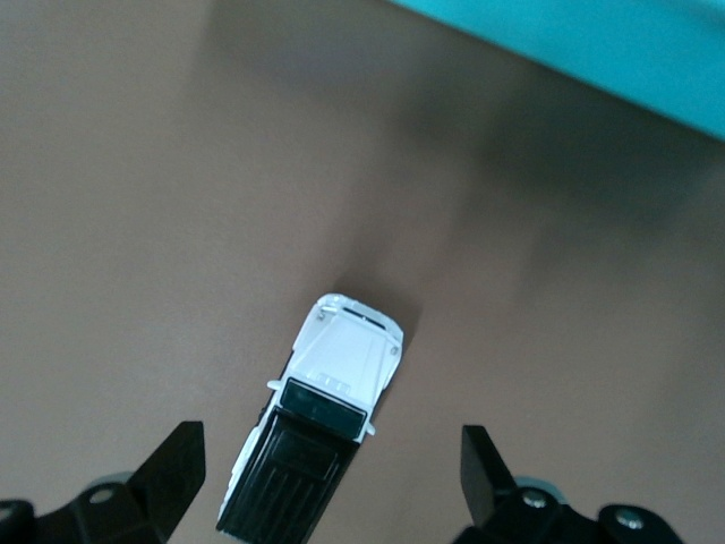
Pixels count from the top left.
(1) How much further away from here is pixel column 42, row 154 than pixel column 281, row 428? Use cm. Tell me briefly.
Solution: About 3.3 cm.
